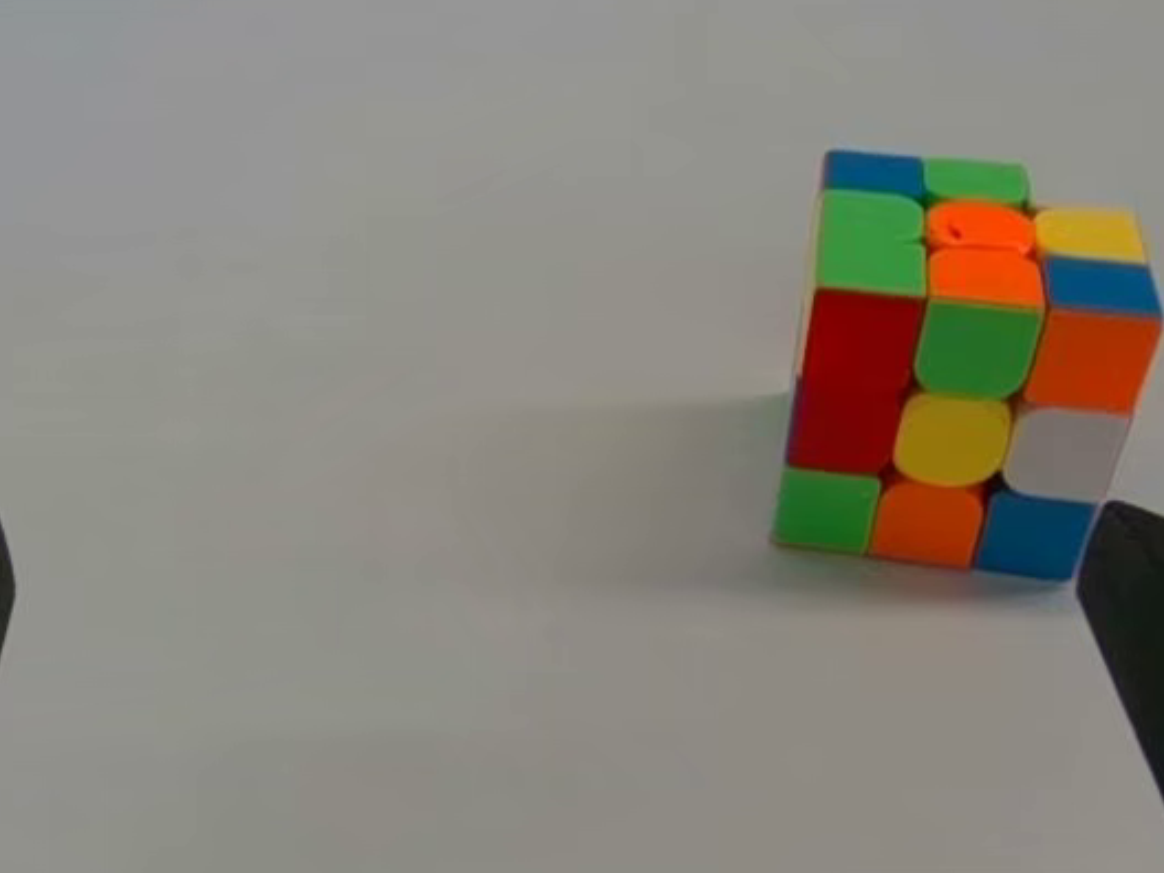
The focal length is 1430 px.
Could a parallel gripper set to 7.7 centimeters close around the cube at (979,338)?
Yes
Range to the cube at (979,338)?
The cube at (979,338) sits about 0.232 meters away.
